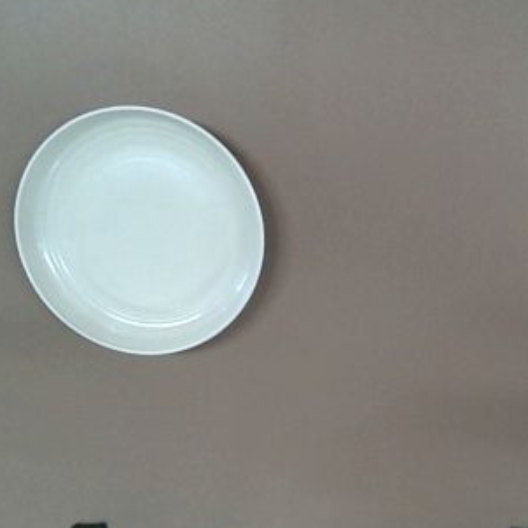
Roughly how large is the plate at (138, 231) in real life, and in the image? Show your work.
True span ≈ 20.1 cm
Edges: (138, 107), (138, 354)
Span in the image = 354 - 107 = 247 px
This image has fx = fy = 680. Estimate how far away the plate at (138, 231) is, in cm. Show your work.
Distance = focal length * true span / span in the image = 680 * 20.1 / 247 = 55.3 cm
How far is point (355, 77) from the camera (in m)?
0.520
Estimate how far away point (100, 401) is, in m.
0.598
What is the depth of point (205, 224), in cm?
54.8
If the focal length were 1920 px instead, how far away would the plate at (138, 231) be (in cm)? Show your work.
Distance = focal length * true span / span in the image = 1920 * 20.1 / 247 = 156.2 cm
